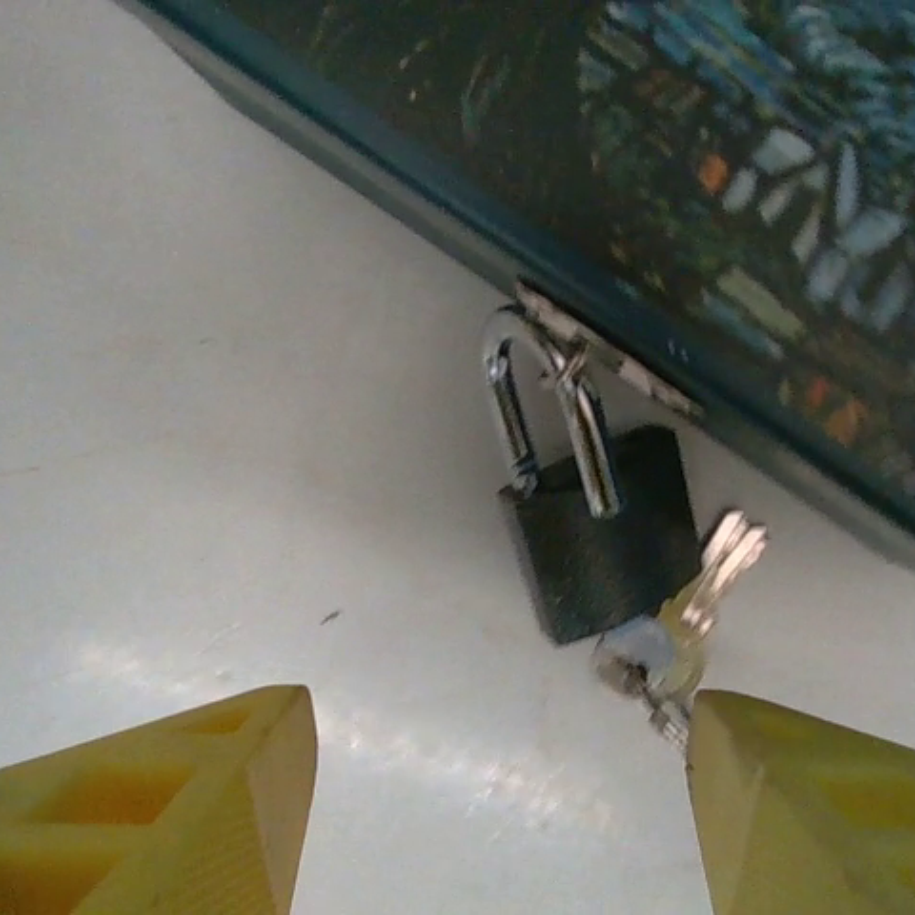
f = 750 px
**State whether the fingertips appear to the right or left of the key at <711, 572> in the image.**
left

**depth check: moving the key at <711, 572> to the tin at <879, 210>, does it go closer to the camera or farther from it?**
closer

**From the camera's viewpoint, is the tin at <879, 210> to the left of the gripper? (Y/N)**
N

**Please state whether the tin at <879, 210> is down or up from the key at <711, 572> in the image frame.**
up

